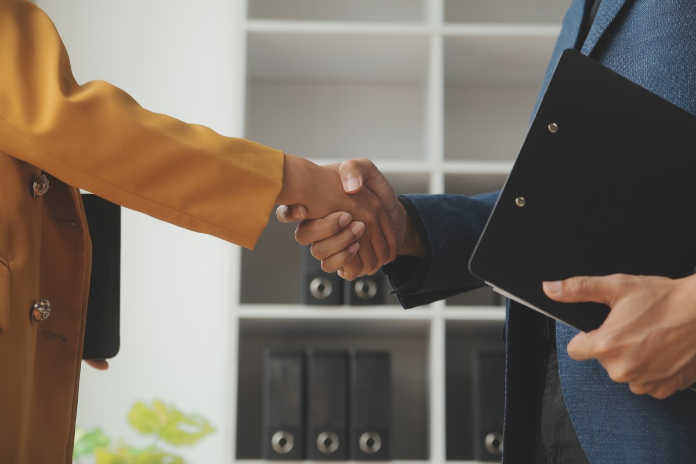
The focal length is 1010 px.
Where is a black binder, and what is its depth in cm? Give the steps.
Position in the image: (103, 278)
Endpoints: (103, 199), (103, 358)
Apparent span = 358 - 199 = 159 px
Actual span ~ 27.4 cm
Depth = focal length * actual span / apparent span = 1010 * 27.4 / 159 = 174.1 cm
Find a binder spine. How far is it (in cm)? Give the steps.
Position in the image: (284, 406)
Endpoints: (282, 459), (284, 352)
Apparent span = sqrt((284 - 282)**2 + (459 - 352)**2) = 107 px
Actual span ~ 28.3 cm
Depth = focal length * actual span / apparent span = 1010 * 28.3 / 107 = 267.1 cm
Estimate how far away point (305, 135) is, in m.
3.237
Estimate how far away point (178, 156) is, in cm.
158.4
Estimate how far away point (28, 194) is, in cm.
151.4
